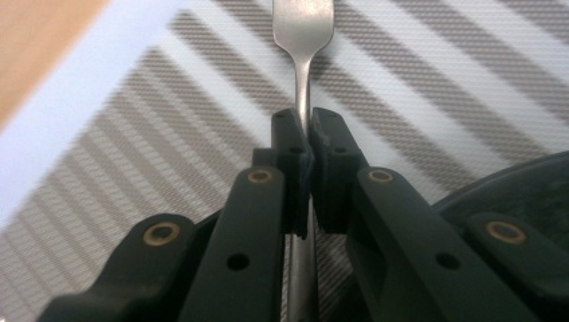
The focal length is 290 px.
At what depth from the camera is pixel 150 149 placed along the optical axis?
0.426 ft

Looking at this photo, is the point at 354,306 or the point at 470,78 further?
the point at 470,78

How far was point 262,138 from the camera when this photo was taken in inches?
4.75

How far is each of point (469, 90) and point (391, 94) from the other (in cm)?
2.8

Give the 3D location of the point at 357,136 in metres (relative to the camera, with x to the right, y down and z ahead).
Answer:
(0.028, -0.010, 0.114)

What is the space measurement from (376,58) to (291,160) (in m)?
0.061

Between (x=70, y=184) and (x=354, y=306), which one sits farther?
(x=70, y=184)

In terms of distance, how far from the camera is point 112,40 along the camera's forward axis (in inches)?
5.44

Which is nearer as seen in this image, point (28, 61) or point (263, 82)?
point (263, 82)

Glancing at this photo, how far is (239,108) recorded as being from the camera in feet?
0.406

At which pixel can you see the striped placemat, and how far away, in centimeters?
[136,134], 13.2 centimeters

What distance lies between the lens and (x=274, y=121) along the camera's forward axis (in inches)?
3.96

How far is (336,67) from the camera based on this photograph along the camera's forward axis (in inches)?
4.62

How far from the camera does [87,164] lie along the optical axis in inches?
5.34

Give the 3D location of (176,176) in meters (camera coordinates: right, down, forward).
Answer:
(-0.047, 0.007, 0.127)

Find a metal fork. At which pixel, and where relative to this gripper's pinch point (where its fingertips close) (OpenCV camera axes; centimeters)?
(305,40), offset (0.3, -4.0, -0.1)

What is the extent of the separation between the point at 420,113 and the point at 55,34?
176 millimetres

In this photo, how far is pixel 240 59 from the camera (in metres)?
0.125

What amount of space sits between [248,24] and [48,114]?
0.354 feet
